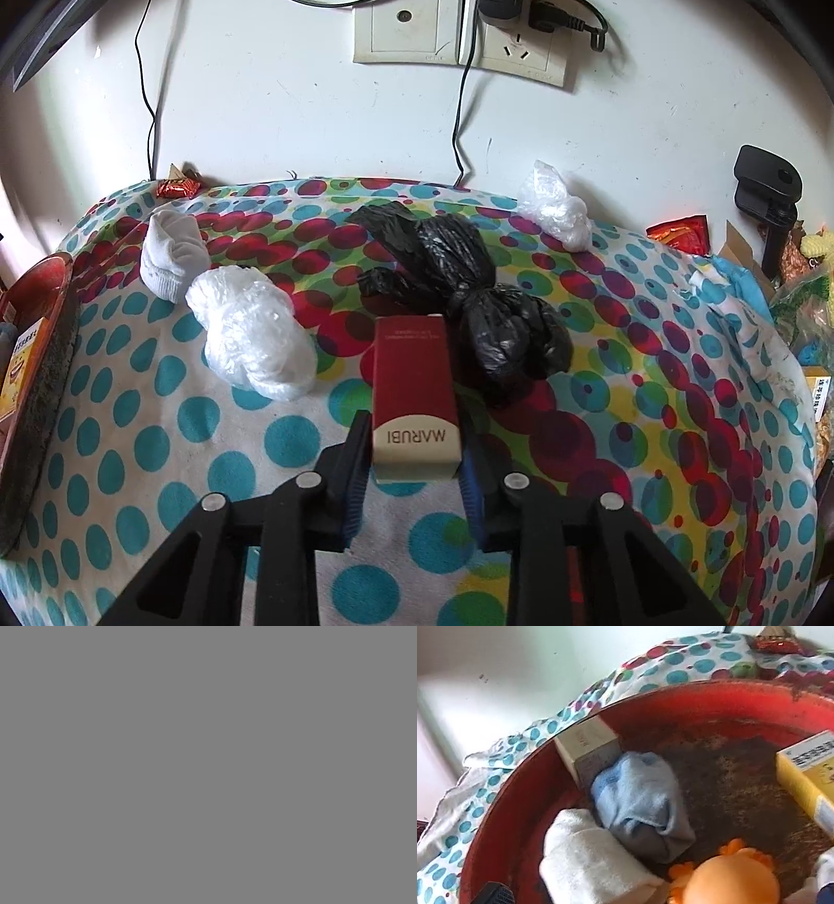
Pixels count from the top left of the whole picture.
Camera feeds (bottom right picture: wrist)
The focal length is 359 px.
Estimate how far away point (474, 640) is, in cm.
53.7
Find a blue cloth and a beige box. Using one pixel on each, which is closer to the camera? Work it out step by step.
Blue cloth: at (643, 804), depth ≈ 20.5 cm
Beige box: at (588, 746), depth ≈ 26.9 cm
Comparison: 20.5 < 26.9
Answer: blue cloth
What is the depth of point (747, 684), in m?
0.32
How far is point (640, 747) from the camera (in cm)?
33.2
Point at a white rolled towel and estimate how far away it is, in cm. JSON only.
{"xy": [591, 882], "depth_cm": 17.6}
